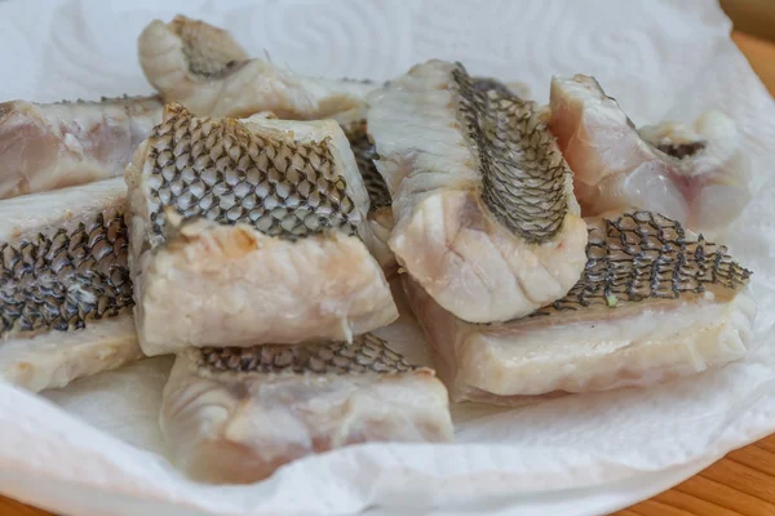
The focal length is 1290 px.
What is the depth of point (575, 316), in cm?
26.0
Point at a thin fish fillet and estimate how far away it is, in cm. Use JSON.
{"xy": [603, 320], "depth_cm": 26.0}
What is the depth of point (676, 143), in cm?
31.5
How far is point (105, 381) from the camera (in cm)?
25.9
